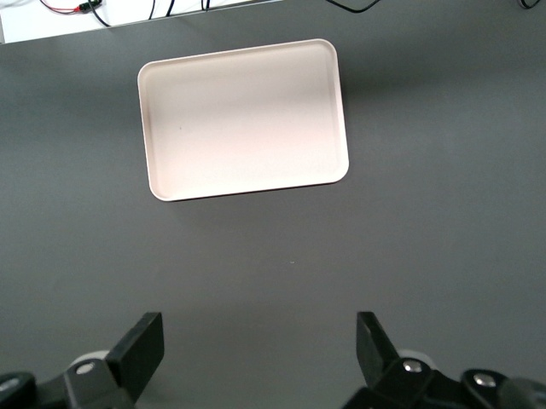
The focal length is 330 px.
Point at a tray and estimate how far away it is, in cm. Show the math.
Location: (240, 121)
Edge pixels: (144, 131), (342, 108)
Size in pixels = sqrt((342 - 144)^2 + (131 - 108)^2) = 199 px
Actual size ≈ 38.0 cm
Distance = focal length * actual size / size in pixels = 330 * 38.0 / 199 = 63.0 cm
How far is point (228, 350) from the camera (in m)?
0.640
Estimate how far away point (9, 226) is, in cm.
65.6
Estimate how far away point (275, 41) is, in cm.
61.7
